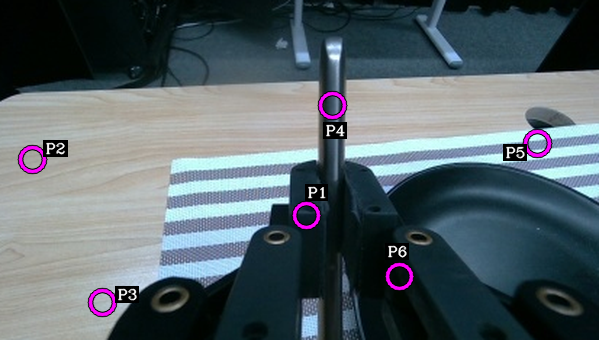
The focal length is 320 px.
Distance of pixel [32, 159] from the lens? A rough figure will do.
26 centimetres.
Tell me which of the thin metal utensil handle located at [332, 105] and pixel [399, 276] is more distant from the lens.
The thin metal utensil handle located at [332, 105].
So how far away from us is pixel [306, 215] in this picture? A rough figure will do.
8 centimetres.
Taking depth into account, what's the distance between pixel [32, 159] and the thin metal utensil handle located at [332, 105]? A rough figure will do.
29 centimetres.
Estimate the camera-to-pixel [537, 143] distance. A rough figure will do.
30 centimetres.
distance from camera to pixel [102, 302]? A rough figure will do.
19 centimetres.
